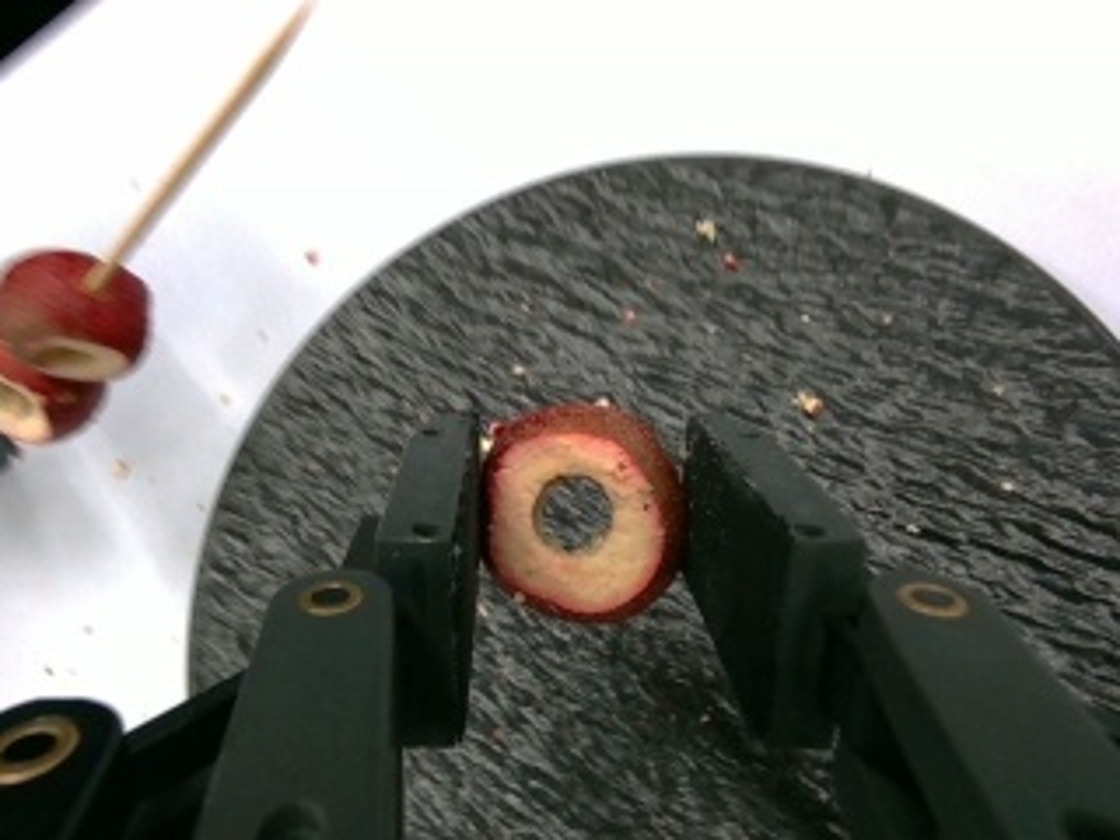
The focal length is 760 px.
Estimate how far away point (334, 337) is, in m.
0.209
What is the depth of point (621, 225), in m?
0.199
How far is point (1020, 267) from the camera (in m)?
0.158
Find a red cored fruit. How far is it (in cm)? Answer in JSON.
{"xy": [593, 582], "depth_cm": 8.5}
